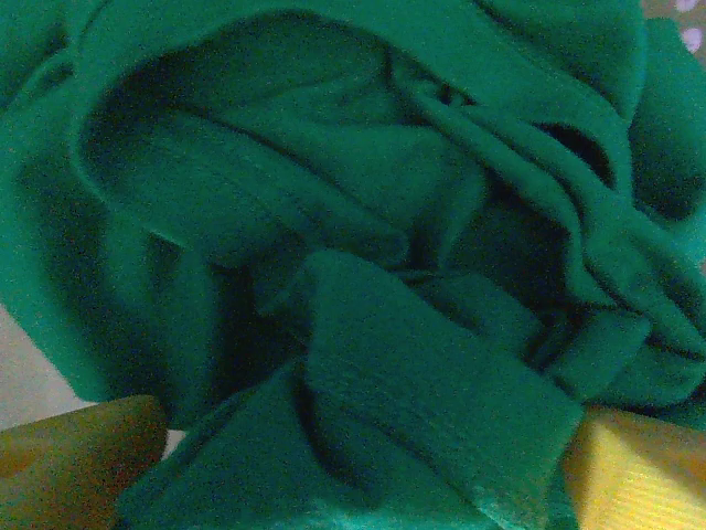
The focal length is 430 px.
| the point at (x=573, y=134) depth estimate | 9.0 cm |
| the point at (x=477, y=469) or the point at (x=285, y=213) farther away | the point at (x=285, y=213) |
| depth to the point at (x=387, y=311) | 7.0 cm |
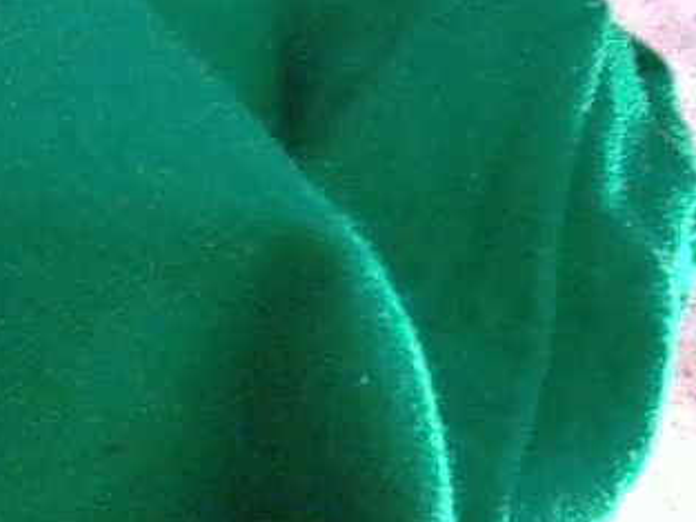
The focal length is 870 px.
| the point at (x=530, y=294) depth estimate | 8.4 cm |
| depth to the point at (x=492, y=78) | 9.8 cm |
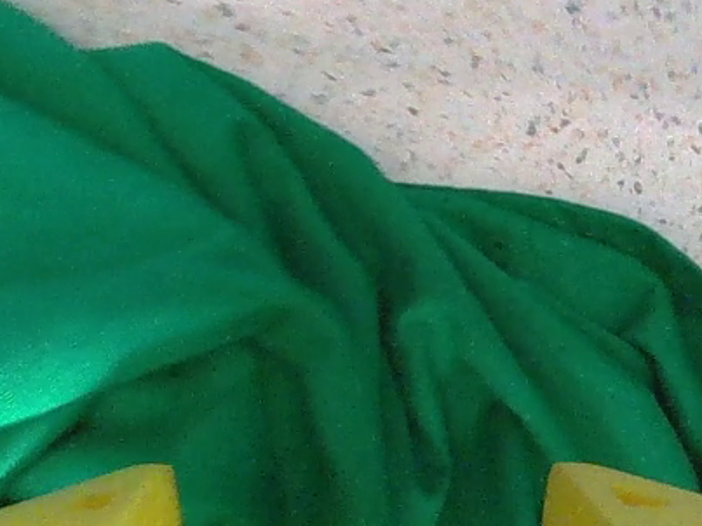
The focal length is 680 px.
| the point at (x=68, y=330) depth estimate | 13.2 cm |
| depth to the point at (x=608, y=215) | 18.1 cm |
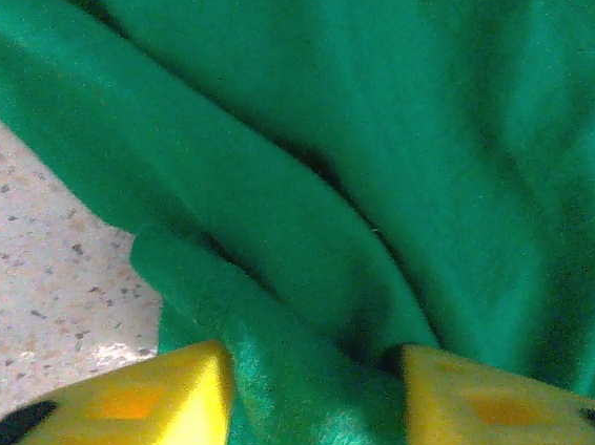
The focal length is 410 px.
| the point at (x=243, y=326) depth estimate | 8.6 cm |
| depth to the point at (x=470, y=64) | 12.0 cm |
